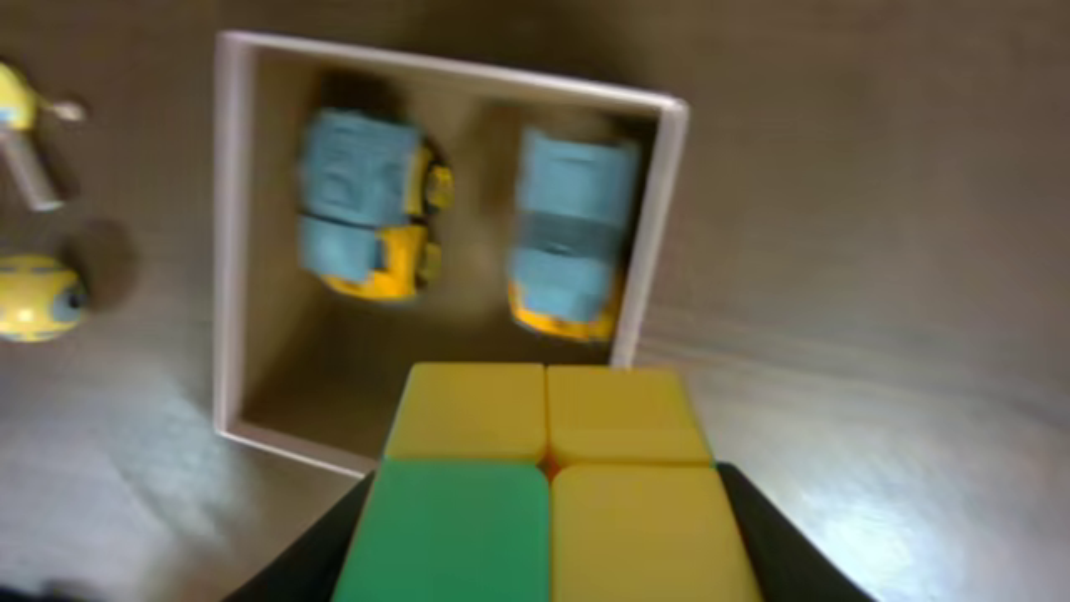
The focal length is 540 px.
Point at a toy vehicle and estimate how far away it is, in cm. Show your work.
Position in the image: (377, 178)
Opposite edges: (355, 294), (388, 122)
Size in the image = sqrt((388 - 355)**2 + (294 - 122)**2) = 175 px
True size ~ 9.1 cm
Distance from the camera = focal length * true size / size in the image = 540 * 9.1 / 175 = 28.1 cm
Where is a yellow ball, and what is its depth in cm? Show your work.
Position in the image: (42, 291)
Opposite edges: (43, 256), (43, 340)
Size in the image = 340 - 256 = 84 px
True size ~ 5.7 cm
Distance from the camera = focal length * true size / size in the image = 540 * 5.7 / 84 = 36.6 cm
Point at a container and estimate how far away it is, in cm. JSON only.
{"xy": [318, 350], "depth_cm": 34.7}
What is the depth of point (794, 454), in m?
0.31
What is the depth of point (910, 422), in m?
0.30
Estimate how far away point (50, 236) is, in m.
0.39
